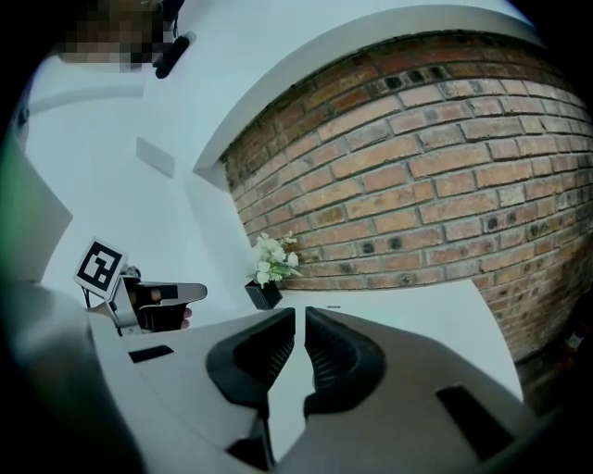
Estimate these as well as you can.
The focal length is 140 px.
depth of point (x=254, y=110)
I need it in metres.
0.346m.
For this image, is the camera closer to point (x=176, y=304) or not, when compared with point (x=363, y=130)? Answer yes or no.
Yes.
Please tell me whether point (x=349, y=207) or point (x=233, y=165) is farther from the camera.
Point (x=233, y=165).
